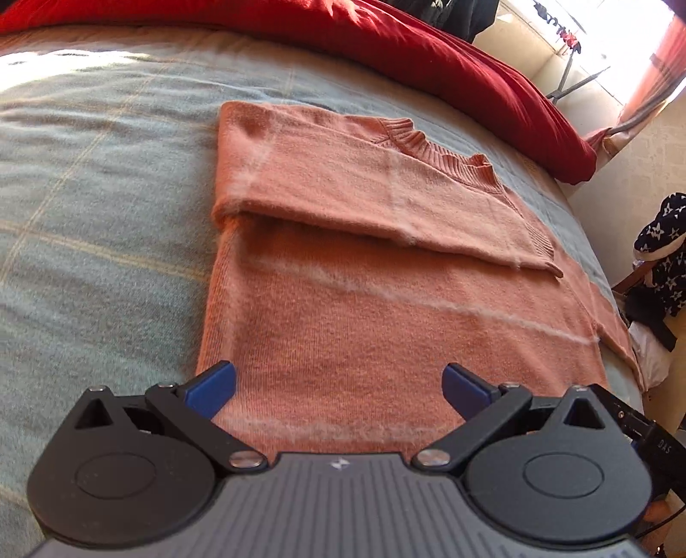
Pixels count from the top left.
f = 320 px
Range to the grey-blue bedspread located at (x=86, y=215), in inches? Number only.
6.1
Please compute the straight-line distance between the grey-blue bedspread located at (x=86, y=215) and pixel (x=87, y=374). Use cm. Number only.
10.5
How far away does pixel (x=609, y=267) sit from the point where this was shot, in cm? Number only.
123.1
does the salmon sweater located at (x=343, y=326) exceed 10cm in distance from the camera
Yes.
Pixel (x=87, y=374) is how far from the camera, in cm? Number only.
11.8
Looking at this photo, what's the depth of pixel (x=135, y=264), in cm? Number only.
15.7
